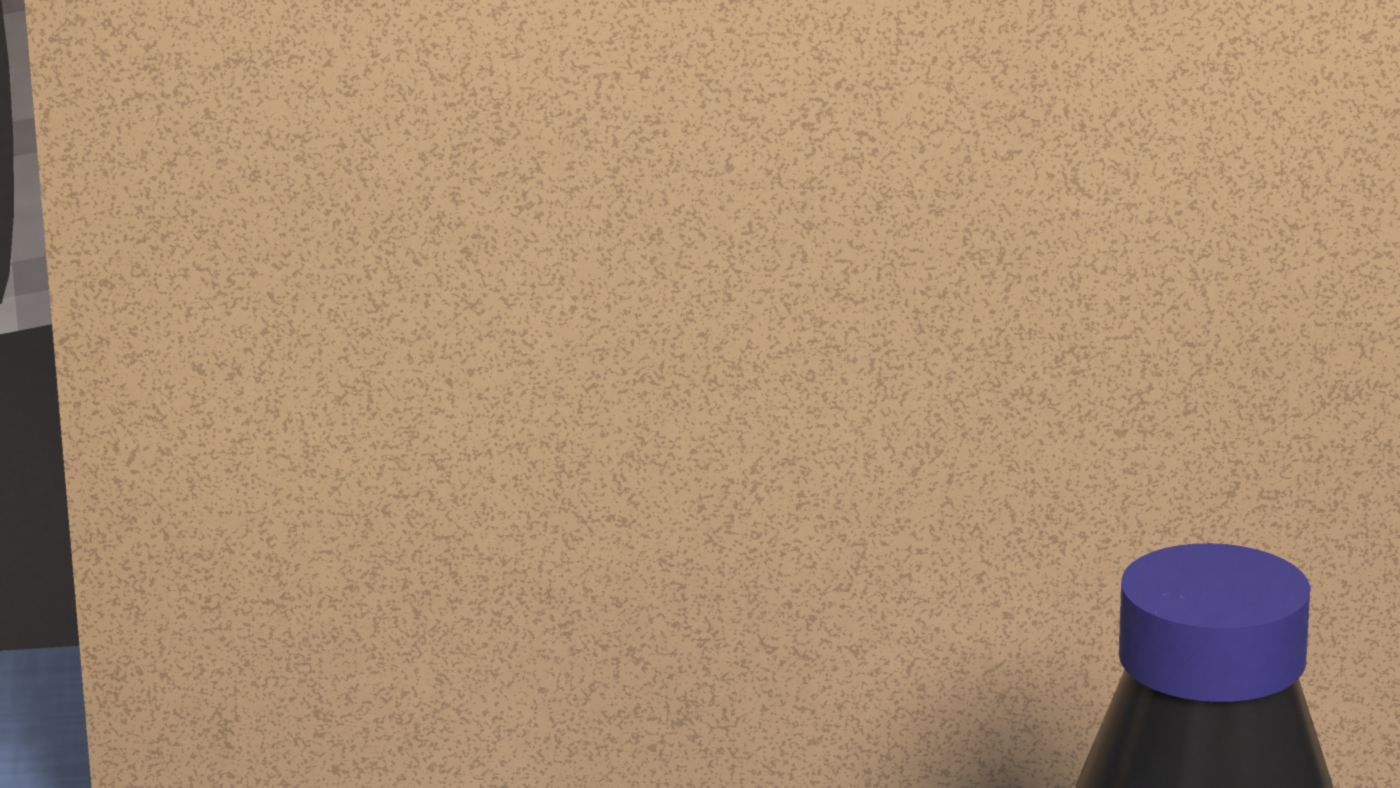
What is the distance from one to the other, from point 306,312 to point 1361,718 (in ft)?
0.731

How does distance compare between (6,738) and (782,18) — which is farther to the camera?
(6,738)

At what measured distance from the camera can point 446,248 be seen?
29.46 inches

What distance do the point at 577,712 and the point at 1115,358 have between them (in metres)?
0.128

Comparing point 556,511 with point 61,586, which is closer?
point 556,511

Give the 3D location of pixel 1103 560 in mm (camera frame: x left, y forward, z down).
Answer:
(-78, 776, 32)

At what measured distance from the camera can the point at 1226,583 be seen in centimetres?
63.8

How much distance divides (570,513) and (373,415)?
0.043 m

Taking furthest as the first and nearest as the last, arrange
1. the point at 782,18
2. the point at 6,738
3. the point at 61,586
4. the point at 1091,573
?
the point at 61,586 → the point at 6,738 → the point at 1091,573 → the point at 782,18

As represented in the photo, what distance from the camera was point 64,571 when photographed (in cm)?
93.1

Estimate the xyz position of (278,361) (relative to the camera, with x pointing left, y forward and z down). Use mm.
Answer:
(80, 757, -6)

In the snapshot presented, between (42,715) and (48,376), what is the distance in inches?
7.28

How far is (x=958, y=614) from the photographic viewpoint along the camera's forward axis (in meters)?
0.781

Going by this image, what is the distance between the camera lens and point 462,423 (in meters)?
0.763

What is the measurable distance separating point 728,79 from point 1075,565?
12.1 cm

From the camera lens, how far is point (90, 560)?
774 mm

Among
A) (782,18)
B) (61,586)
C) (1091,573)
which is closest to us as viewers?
(782,18)

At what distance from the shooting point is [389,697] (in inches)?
30.99

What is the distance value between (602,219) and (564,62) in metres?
0.032

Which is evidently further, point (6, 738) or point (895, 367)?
point (6, 738)

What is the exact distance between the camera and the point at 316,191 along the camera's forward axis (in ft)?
2.439

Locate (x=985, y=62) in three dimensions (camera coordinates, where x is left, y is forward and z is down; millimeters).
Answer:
(-52, 734, -61)

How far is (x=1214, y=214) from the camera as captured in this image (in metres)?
0.747
